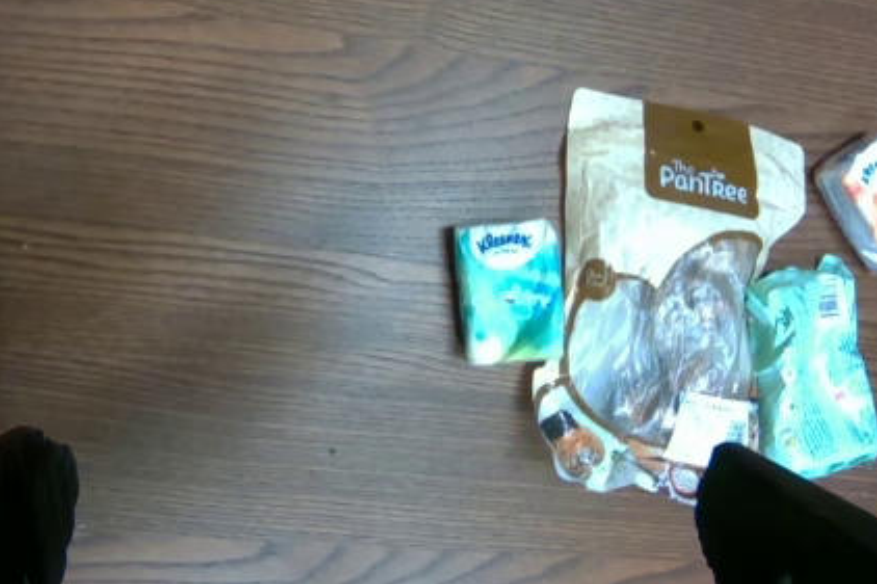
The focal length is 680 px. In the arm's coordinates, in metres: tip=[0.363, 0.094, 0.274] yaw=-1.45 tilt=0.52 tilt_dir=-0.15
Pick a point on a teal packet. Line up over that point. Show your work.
Teal packet: at (821, 437)
Going straight down, the gripper lands at: (299, 313)
Error right in the image: about 0.300 m
Error up in the image: about -0.070 m
Image right, in the arm's axes = (cos(yaw), sin(yaw)) = (cos(-1.45), sin(-1.45)) = (0.121, -0.993)
Image up, in the arm's axes = (-sin(yaw), cos(yaw)) = (0.993, 0.121)
Move = error right * image right + error up * image up = 0.300 * (0.121, -0.993) + (-0.070) * (0.993, 0.121) = (-0.033, -0.306) m
New position = tip + move = (0.363, 0.094) + (-0.033, -0.306) = (0.330, -0.212) m
Length of the move = sqrt((-0.033)^2 + (-0.306)^2) = 0.308 m
Lined up before moving (within 0.02 m)? 0.308 >= 0.02, so no
